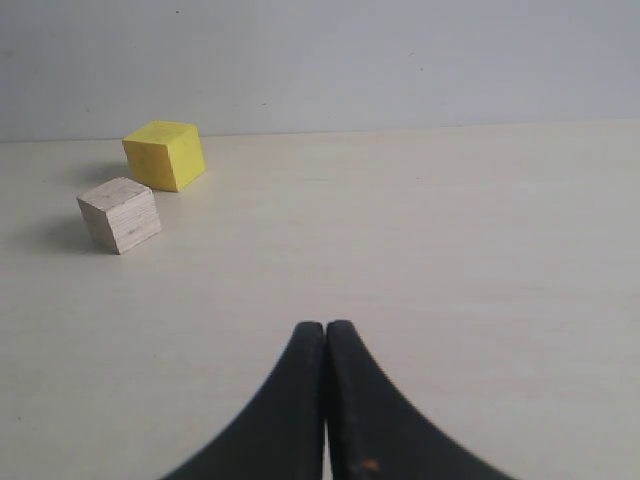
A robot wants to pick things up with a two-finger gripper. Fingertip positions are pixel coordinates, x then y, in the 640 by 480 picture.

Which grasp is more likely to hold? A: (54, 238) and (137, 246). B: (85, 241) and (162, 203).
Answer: B

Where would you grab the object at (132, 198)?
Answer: [[85, 235], [163, 208]]

